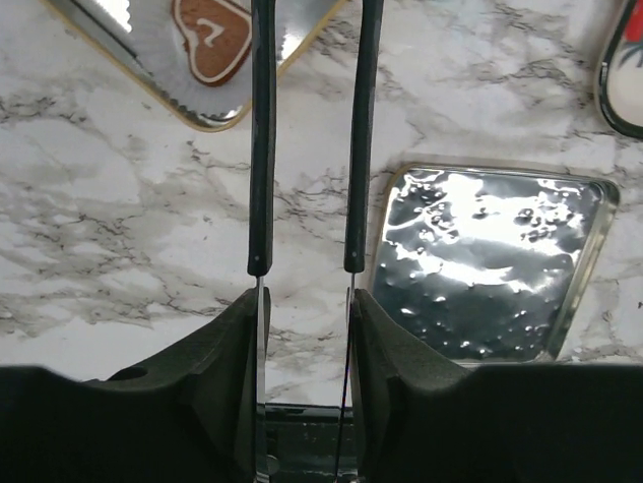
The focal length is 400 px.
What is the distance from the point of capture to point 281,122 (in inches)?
10.38

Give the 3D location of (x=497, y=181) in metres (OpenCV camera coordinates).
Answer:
(0.131, -0.045, 0.295)

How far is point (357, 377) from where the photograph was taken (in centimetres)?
12.0

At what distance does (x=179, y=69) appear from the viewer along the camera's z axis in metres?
0.244

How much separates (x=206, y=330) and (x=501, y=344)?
328 millimetres

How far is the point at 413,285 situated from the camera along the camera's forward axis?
0.322 m

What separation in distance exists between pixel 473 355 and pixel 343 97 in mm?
253

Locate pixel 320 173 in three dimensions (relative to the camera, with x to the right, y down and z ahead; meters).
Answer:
(-0.001, -0.047, 0.280)

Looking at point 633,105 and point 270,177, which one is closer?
point 270,177

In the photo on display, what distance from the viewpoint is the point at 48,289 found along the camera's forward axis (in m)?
0.292

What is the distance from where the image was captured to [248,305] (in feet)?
0.395

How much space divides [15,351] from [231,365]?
31.3cm

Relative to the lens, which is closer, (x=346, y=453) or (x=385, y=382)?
(x=385, y=382)

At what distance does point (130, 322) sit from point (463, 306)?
0.890ft

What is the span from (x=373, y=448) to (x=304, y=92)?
22.5cm

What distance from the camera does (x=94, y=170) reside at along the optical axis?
0.861 feet

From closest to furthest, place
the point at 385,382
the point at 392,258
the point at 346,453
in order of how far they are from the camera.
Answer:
the point at 385,382
the point at 392,258
the point at 346,453

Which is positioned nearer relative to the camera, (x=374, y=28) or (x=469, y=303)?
(x=374, y=28)

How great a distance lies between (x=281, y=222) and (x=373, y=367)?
0.217 m

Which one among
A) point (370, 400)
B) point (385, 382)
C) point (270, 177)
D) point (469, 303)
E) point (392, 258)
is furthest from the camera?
point (469, 303)

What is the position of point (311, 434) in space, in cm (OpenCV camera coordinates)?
(-1.0, 18.5, 37.8)

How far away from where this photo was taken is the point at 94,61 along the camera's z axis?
238 millimetres

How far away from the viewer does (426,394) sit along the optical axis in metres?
0.042
